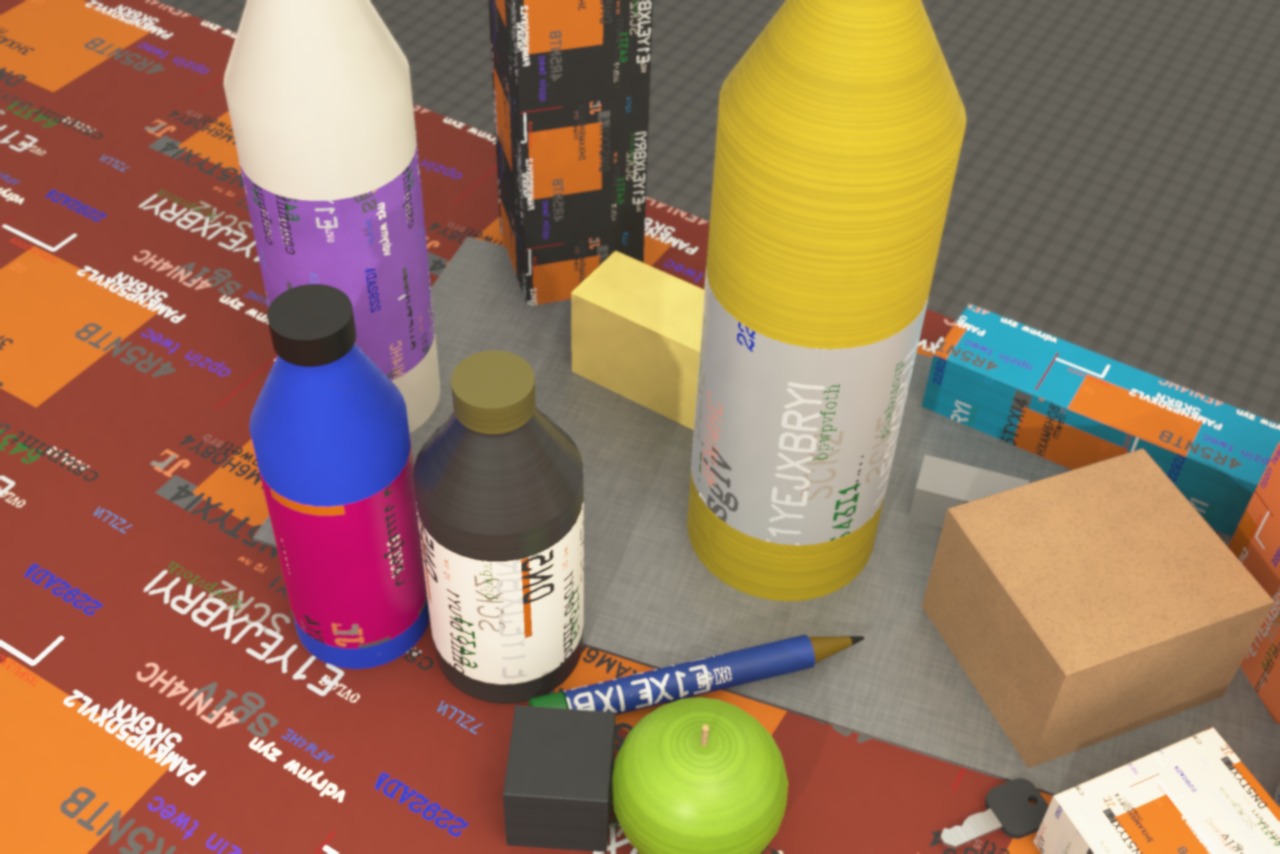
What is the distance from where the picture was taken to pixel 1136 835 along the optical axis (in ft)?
1.820

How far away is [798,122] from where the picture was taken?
502 mm

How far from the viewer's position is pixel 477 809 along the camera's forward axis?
598 mm

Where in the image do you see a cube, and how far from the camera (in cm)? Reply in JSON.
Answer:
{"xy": [559, 778], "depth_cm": 56.4}

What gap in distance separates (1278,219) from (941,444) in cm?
172.1

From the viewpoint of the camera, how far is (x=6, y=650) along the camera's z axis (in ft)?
2.116

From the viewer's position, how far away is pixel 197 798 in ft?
1.963

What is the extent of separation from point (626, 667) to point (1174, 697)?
0.229 m

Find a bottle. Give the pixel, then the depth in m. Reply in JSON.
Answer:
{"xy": [339, 485], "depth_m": 0.557}

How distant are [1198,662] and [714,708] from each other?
20.2 cm

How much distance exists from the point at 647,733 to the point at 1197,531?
24.4cm

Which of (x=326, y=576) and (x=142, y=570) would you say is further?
(x=142, y=570)

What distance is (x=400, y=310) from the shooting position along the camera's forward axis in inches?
26.83

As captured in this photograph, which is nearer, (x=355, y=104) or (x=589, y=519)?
(x=355, y=104)

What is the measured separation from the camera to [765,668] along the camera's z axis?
0.633 metres

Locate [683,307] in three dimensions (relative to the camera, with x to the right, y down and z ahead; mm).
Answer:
(21, -58, 727)

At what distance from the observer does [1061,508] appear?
24.54 inches

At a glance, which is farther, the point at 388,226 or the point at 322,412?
the point at 388,226

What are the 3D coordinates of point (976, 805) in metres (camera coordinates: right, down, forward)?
(0.136, 0.153, 0.605)
